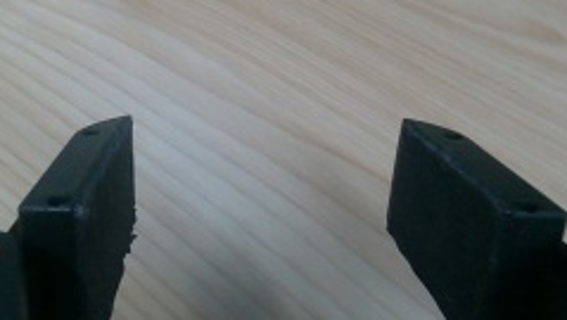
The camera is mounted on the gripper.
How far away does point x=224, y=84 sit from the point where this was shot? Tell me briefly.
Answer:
Roughly 16.9cm from the viewpoint.
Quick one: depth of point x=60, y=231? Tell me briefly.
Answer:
Looks like 6.6cm.
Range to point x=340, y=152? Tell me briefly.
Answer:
Approximately 16.3cm.
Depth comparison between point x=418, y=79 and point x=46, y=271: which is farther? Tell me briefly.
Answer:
Point x=418, y=79 is more distant.
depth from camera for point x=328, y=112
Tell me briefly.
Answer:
Point x=328, y=112 sits about 17.1cm away.
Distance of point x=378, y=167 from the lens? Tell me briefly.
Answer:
It's about 16.3cm away.
